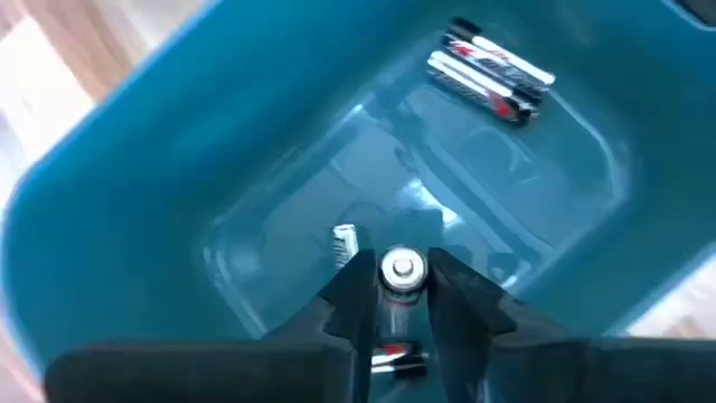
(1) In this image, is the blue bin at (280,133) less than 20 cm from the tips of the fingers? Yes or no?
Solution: yes
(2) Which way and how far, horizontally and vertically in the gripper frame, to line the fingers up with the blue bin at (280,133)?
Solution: left: 47 mm, then up: 29 mm
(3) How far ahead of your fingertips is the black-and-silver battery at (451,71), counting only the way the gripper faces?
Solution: about 68 mm
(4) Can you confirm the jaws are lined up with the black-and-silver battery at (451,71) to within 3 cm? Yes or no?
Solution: no
